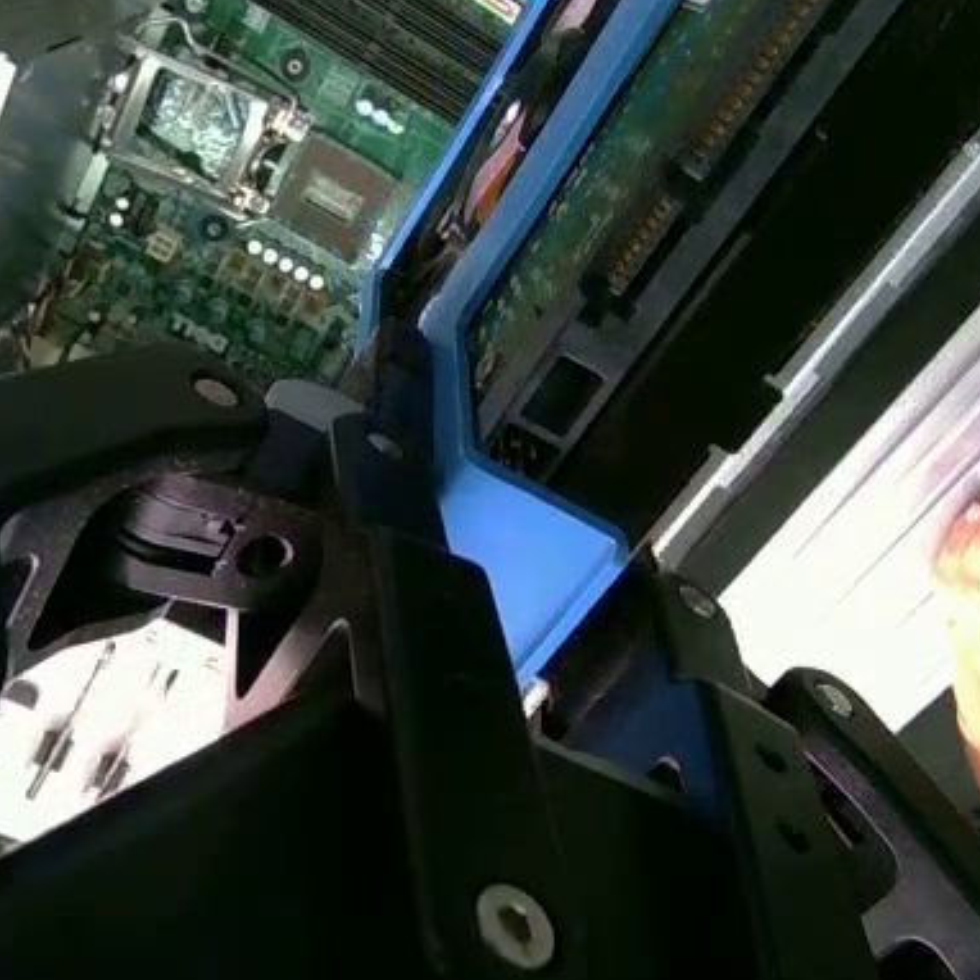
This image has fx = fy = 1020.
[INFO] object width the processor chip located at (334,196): 4.0 centimetres.
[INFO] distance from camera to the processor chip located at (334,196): 41.9 centimetres.
